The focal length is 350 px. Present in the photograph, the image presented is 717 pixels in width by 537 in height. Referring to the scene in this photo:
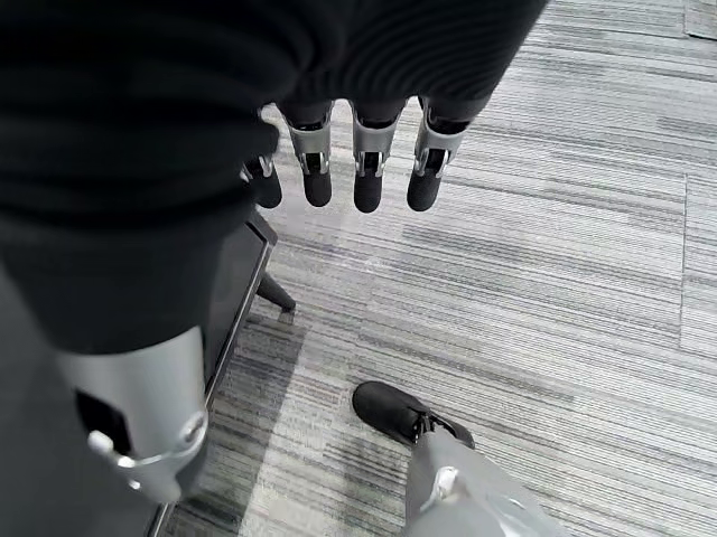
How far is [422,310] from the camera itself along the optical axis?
0.584 metres

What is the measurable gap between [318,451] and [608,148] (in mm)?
714

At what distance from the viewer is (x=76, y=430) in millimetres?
215

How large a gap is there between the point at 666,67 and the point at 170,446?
973 mm

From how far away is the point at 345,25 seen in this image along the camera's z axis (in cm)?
6.1

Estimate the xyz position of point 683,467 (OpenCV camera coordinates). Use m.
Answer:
(0.460, 0.247, 0.466)

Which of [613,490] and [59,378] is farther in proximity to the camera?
[613,490]

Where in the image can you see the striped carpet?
(582, 223)

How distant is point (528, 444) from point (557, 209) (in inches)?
15.15

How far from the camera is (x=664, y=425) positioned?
0.485m

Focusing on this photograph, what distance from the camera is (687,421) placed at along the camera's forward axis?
482 millimetres

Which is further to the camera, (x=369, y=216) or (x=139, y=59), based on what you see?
(x=369, y=216)

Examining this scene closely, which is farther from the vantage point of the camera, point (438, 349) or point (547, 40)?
point (547, 40)

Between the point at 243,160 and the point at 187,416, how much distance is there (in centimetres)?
5.6

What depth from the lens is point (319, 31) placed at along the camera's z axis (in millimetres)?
58

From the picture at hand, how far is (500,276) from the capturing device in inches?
22.97

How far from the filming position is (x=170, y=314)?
0.066 metres

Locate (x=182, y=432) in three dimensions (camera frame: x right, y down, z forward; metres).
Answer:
(-0.035, 0.032, 0.077)
